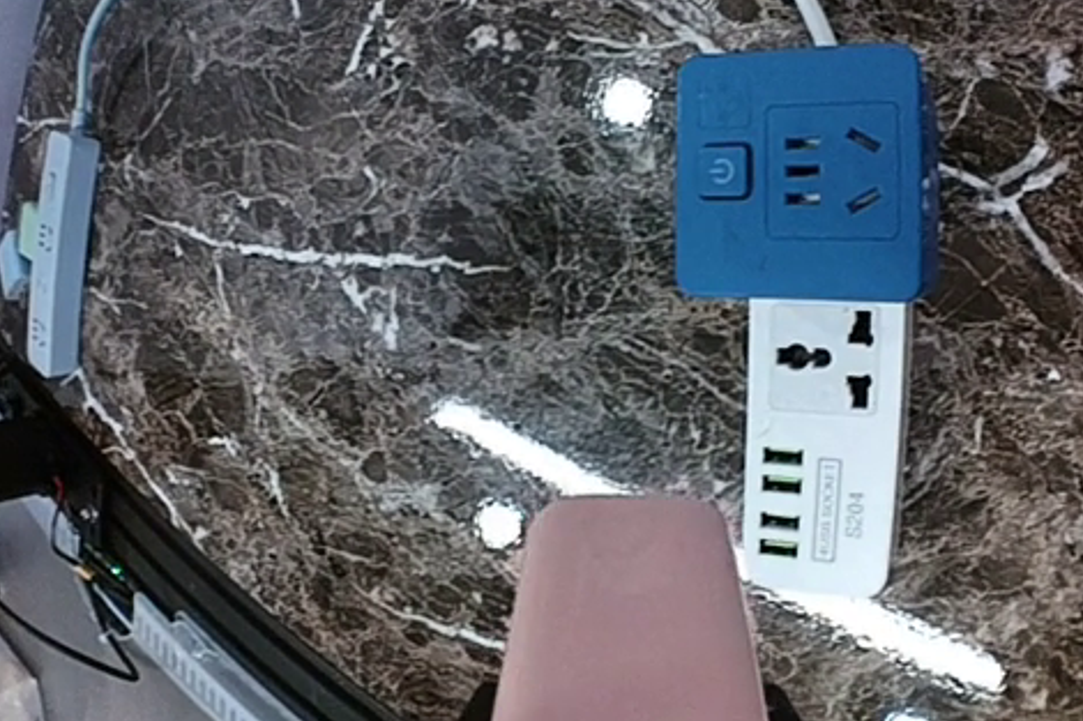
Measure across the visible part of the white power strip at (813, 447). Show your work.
Real size ≈ 4.9 cm
Opposite edges: (747, 445), (901, 451)
Size in pixels = √((901 − 747)² + (451 − 445)²) = 154 px
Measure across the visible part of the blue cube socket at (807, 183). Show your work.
Real size ≈ 5.8 cm
Opposite edges: (807, 49), (807, 298)
Size in pixels = 298 − 49 = 249 px
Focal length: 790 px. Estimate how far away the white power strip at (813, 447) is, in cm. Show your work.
Depth = focal length × real size ÷ size in pixels = 790 × 4.9 ÷ 154 = 25.1 cm
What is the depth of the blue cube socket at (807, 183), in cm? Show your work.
Depth = focal length × real size ÷ size in pixels = 790 × 5.8 ÷ 249 = 18.4 cm
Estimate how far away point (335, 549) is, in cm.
37.3
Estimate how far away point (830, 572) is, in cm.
23.9
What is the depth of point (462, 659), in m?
0.343
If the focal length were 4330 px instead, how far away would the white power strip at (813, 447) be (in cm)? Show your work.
Depth = focal length × real size ÷ size in pixels = 4330 × 4.9 ÷ 154 = 137.8 cm
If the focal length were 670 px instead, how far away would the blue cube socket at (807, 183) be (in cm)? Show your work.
Depth = focal length × real size ÷ size in pixels = 670 × 5.8 ÷ 249 = 15.6 cm
